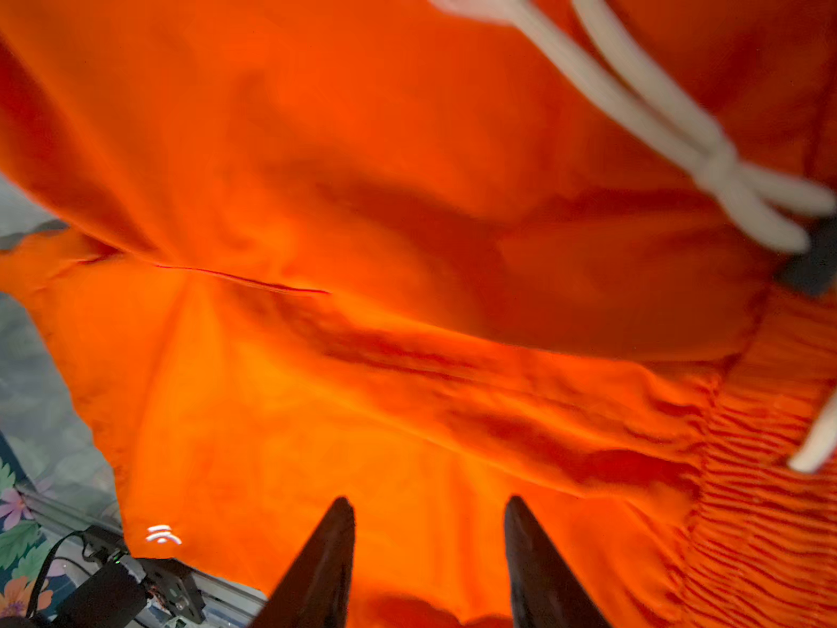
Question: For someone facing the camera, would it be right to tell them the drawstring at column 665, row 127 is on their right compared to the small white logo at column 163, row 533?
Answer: No

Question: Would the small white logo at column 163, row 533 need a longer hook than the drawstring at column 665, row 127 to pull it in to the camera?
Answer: Yes

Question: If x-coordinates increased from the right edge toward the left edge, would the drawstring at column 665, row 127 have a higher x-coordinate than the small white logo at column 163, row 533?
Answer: No

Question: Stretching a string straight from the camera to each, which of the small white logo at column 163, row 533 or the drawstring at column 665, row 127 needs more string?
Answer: The small white logo

